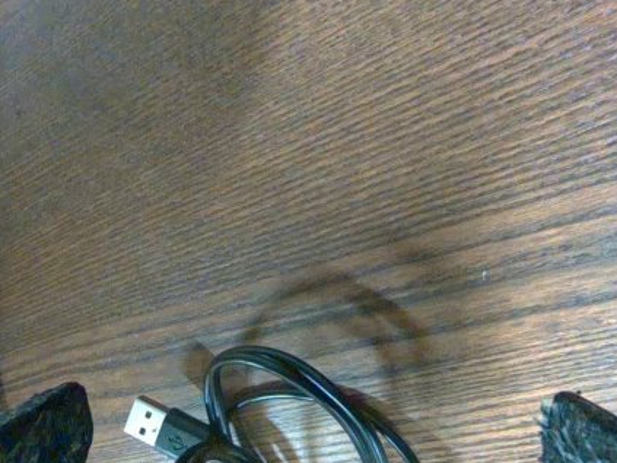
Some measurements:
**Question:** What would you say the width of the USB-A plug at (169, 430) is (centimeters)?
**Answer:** 1.4 centimeters

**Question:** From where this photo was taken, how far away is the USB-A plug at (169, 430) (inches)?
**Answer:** 6.0 inches

